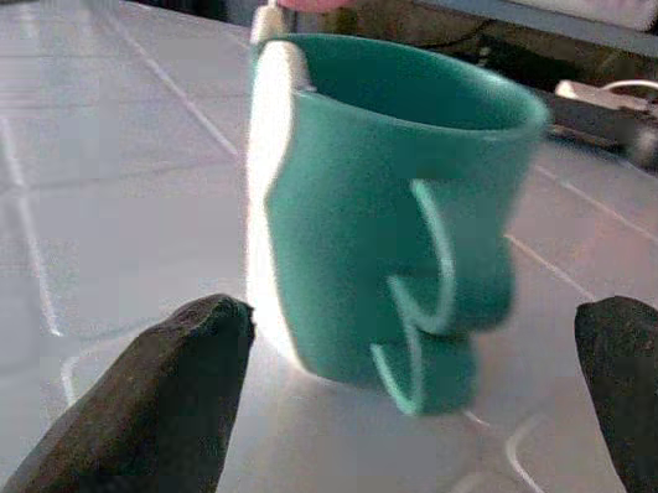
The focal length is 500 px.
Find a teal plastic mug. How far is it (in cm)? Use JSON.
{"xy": [389, 149], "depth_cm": 11.1}
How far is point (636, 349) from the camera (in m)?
0.078
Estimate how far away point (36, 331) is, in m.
0.165
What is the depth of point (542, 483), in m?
0.155
